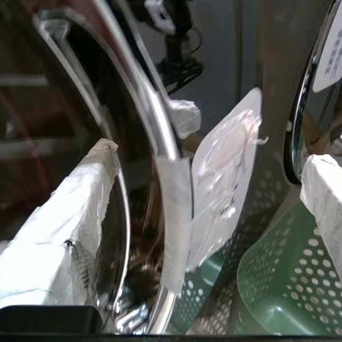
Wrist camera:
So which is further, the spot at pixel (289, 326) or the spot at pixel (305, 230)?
The spot at pixel (289, 326)
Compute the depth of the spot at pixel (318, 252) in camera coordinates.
54.7 cm
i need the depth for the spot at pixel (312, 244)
54.9 cm
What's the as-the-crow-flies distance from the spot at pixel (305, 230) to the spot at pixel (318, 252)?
4.6 cm
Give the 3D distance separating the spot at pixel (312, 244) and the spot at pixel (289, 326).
22.9 cm
